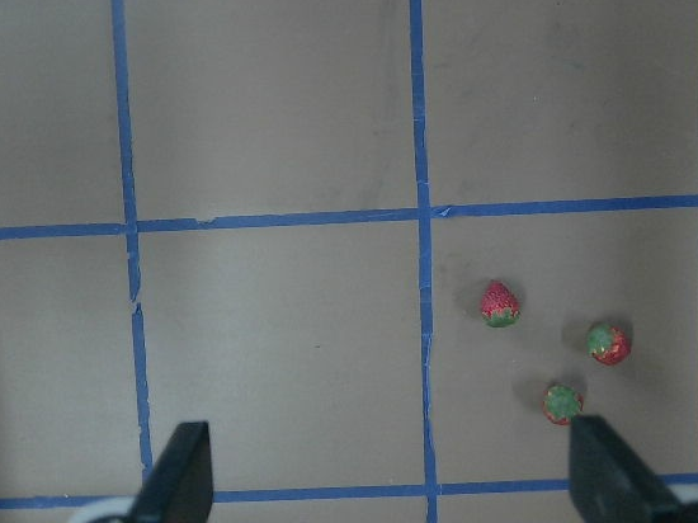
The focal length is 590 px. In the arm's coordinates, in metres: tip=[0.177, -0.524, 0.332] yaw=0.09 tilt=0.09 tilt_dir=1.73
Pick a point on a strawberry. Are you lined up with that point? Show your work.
Strawberry: pixel (499, 304)
Where the gripper would land: (363, 285)
Offset right in the image ≈ 0.106 m
Offset up in the image ≈ -0.014 m
Image right, in the arm's axes = (cos(yaw), sin(yaw)) = (cos(0.09), sin(0.09)) = (0.996, 0.090)
Image up, in the arm's axes = (-sin(yaw), cos(yaw)) = (-0.090, 0.996)
Move = offset right * image right + offset up * image up = 0.106 * (0.996, 0.090) + (-0.014) * (-0.090, 0.996) = (0.107, -0.004) m
Goal = tip + move = (0.177, -0.524) + (0.107, -0.004) = (0.284, -0.528) m
Distance to move = sqrt(0.107^2 + (-0.004)^2) = 0.107 m
Lined up (within 0.02 m)? 0.107 >= 0.02, so no
